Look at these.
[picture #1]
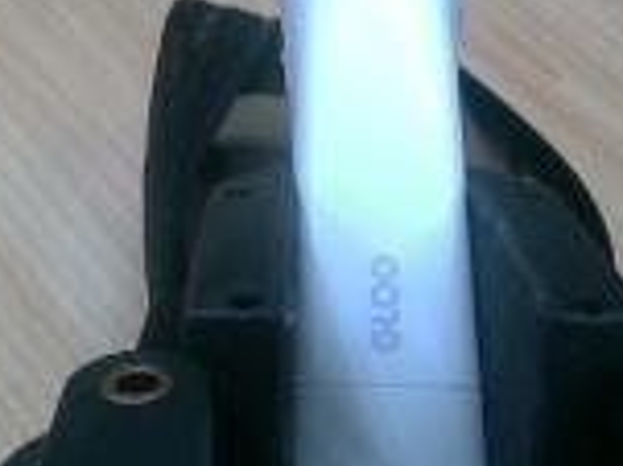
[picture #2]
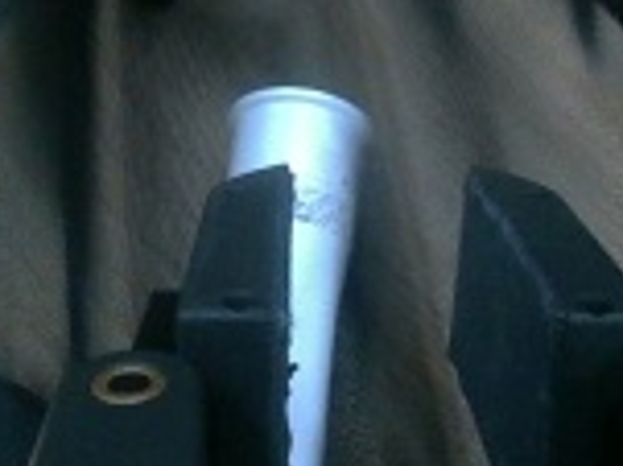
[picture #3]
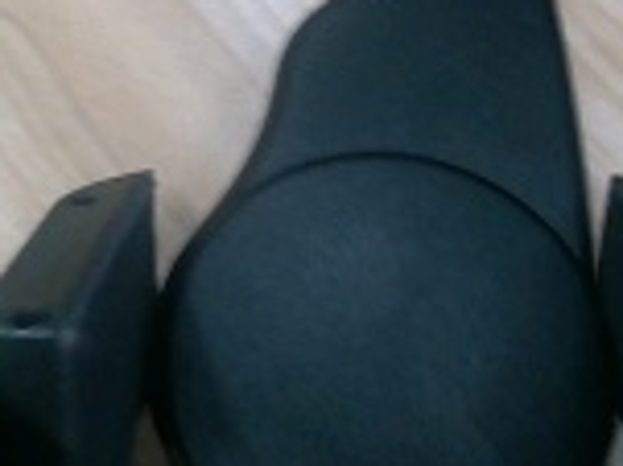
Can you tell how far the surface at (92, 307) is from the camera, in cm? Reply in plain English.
Approximately 7.1 cm.
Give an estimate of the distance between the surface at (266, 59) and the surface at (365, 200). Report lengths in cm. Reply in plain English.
4.4 cm
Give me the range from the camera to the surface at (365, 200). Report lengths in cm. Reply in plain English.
The camera is 9.0 cm from the surface at (365, 200).
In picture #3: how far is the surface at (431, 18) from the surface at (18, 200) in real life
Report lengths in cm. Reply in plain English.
Straight line: 5.7 cm.
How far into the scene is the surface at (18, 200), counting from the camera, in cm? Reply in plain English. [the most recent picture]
The surface at (18, 200) sits about 11.5 cm away.
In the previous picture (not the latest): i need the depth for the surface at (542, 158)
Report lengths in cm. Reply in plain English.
About 19.1 cm from the camera.
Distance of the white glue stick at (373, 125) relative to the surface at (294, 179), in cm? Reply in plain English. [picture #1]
That's roughly 1.2 cm.
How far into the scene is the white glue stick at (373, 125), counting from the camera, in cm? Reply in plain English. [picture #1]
The camera is 11.0 cm from the white glue stick at (373, 125).
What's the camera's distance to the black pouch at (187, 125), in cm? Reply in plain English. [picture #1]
I'd say 18.8 cm.
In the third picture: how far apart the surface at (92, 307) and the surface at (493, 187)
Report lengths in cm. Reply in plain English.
Roughly 4.3 cm.
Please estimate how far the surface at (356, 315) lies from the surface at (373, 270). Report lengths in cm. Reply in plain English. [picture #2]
They're about 1.0 cm apart.
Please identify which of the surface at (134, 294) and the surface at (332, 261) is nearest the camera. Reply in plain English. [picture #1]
The surface at (332, 261).
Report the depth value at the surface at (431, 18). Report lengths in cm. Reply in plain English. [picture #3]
Roughly 10.3 cm.
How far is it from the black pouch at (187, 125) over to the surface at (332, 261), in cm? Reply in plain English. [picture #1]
Estimated: 9.6 cm.
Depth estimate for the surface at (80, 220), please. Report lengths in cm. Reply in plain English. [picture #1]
It's about 25.5 cm away.
